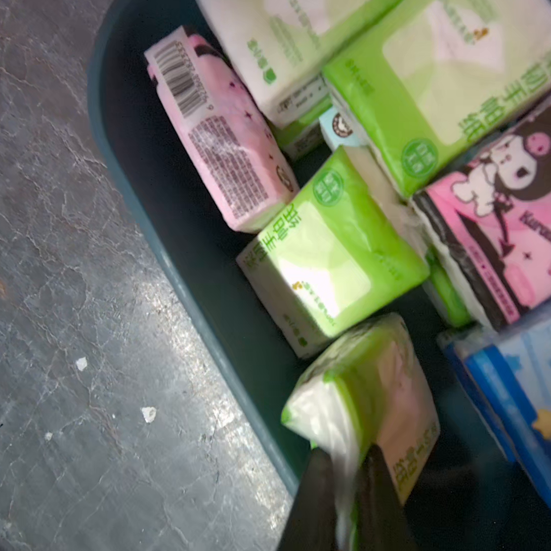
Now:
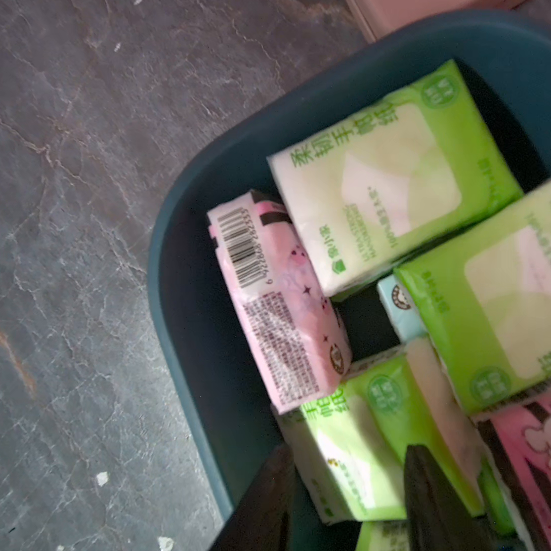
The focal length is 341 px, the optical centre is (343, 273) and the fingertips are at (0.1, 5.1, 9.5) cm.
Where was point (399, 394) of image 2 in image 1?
[340, 182]
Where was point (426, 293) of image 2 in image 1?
[352, 81]
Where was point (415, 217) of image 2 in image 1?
[334, 14]
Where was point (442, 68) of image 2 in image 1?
out of view
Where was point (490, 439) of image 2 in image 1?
[425, 204]
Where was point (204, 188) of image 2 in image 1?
[136, 29]
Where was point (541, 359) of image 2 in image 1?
[461, 123]
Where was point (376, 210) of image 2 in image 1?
[297, 15]
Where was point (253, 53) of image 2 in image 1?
out of view
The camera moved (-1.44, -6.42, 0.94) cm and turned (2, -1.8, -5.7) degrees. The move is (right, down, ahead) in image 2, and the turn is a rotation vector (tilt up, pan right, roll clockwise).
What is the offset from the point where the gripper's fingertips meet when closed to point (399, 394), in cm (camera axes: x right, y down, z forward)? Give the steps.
Match in image 1: (340, 182)
Lens distortion: small
With the camera's turn undone = (340, 182) rotated by (-2, 1.8, 5.7) degrees = (359, 195)
Parallax in y = 195 - 394 = -199 px
Pixels from centre = 195 - 273 = -78 px
Depth = (focal length * move down - pixels from centre * move ahead) / parallax = (341 * (-6.42) - (-78) * 0.94) / (-199) = (-2189.22 - (-73.32)) / (-199) = -2115.9 / (-199) = 10.6 cm
Right of the camera ~ 1.7 cm
Down from the camera ~ 3.5 cm
From the fingertips = (right, down, depth) - fingertips = (1.7, 3.5, 10.6) - (0.1, 5.1, 9.5) = (1.6, -1.6, 1.1) cm
Between the fingers? no
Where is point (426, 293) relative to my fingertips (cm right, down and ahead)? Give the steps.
Match in image 1: (352, 81)
Lens distortion: small
With the camera's turn undone = (352, 81) rotated by (-2, 1.8, 5.7) degrees = (381, 98)
Parallax in y = 98 - 293 = -195 px
Pixels from centre = 98 - 273 = -175 px
Depth = (focal length * move down - pixels from centre * move ahead) / parallax = (341 * (-6.42) - (-175) * 0.94) / (-195) = (-2189.22 - (-164.5)) / (-195) = -2024.72 / (-195) = 10.4 cm
Right of the camera = (x - centre x) * depth / focal length = (426 - 343) * 10.4 / 341 = 2.5 cm
Down from the camera = (y - centre y) * depth / focal length = (293 - 273) * 10.4 / 341 = 0.6 cm
From the fingertips = (right, down, depth) - fingertips = (2.5, 0.6, 10.4) - (0.1, 5.1, 9.5) = (2.4, -4.5, 0.9) cm
Between the fingers? no
